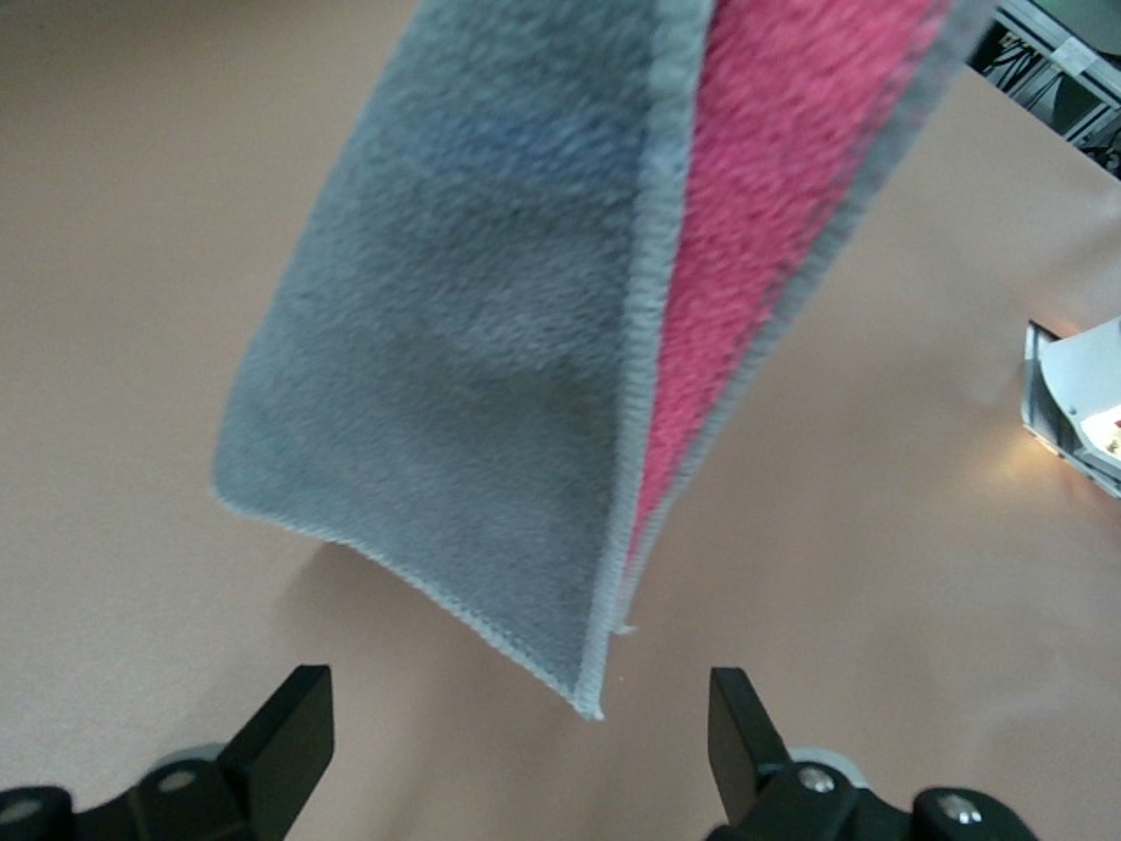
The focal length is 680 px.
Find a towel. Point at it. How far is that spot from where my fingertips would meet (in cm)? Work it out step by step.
Where the fingertips would meet: pixel (523, 684), depth: about 16.4 cm
Towel: pixel (526, 333), depth: about 12.1 cm
Forward = object depth - fingertip depth = 12.1 - 16.4 = -4.3 cm
Right of the fingertips: about 0.3 cm
Down from the fingertips: about -7.9 cm
Total distance = sqrt(forward^2 + right^2 + down^2) = sqrt((-4.3)^2 + 0.3^2 + (-7.9)^2) = 9.0 cm
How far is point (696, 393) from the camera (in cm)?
11.1
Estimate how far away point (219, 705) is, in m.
0.32
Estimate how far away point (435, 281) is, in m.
0.12
